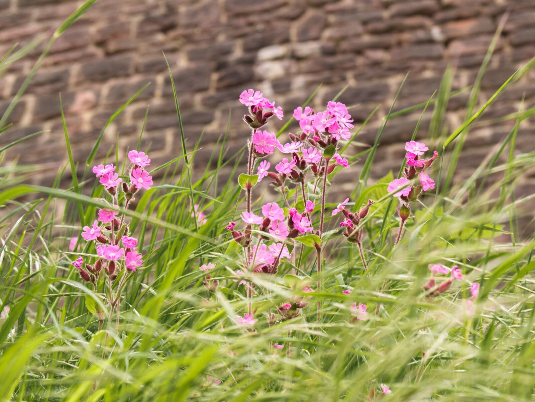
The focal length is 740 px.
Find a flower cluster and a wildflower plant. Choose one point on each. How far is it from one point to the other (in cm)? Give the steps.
Flower cluster: at (286, 177), depth ≈ 74.0 cm
Wildflower plant: at (114, 236), depth ≈ 68.3 cm
Gap across the image ≈ 17.0 cm
Depth gap = 74.0 - 68.3 = 5.7 cm
Total distance = √(gap across the image² + depth gap²) = √(17.0² + 5.7²) = 17.9 cm
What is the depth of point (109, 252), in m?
0.653
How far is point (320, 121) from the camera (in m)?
0.692
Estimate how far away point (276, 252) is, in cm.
69.1
